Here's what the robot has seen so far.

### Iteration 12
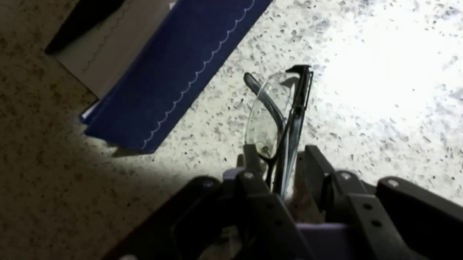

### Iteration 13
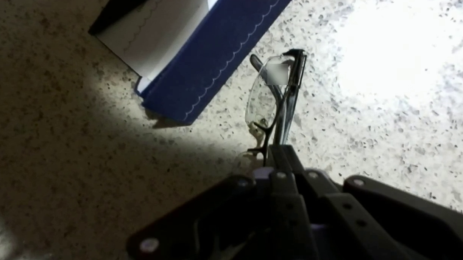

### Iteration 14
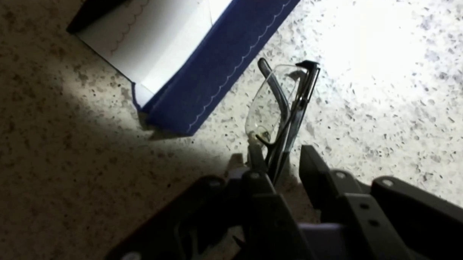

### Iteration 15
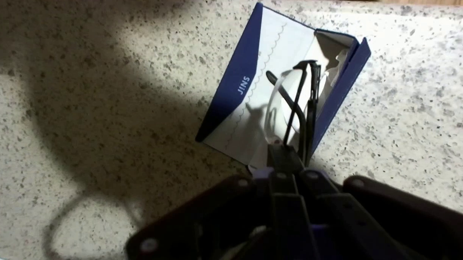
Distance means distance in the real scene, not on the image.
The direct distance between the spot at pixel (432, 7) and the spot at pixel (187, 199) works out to 0.329 m.
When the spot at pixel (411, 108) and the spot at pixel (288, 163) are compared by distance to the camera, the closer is the spot at pixel (288, 163).
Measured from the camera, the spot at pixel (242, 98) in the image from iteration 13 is 0.221 m away.
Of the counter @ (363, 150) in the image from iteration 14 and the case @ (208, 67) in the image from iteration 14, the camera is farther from the counter.
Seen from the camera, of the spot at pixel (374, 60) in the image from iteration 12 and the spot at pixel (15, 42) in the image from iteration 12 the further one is the spot at pixel (15, 42) in the image from iteration 12.
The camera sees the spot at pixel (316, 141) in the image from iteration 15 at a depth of 0.289 m.
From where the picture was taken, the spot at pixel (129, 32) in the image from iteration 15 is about 0.327 m away.
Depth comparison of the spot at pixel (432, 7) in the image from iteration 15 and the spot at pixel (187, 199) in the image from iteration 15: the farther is the spot at pixel (187, 199) in the image from iteration 15.
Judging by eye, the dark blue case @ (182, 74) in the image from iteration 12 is 0.173 m from the camera.
